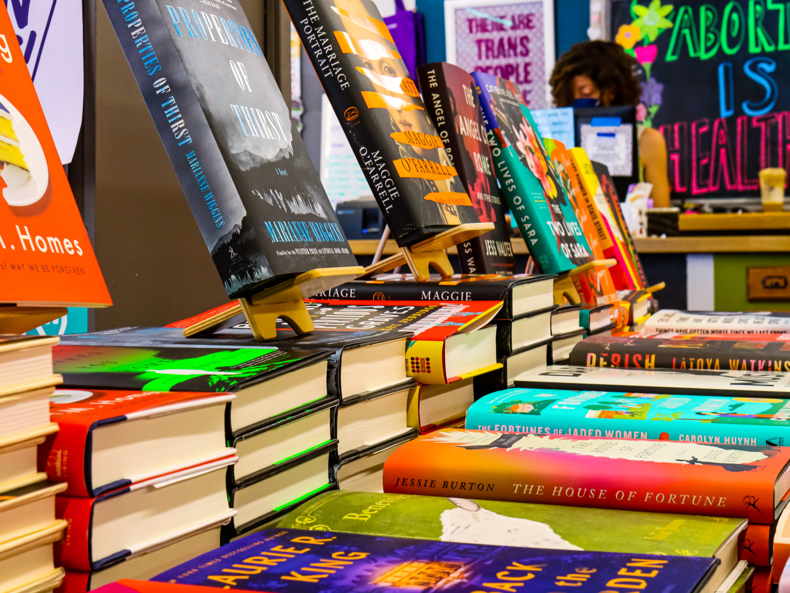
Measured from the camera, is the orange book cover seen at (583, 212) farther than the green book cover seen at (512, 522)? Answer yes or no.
Yes
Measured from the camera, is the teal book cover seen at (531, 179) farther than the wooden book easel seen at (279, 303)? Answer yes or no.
Yes
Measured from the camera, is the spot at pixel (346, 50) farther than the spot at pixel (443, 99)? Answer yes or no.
No
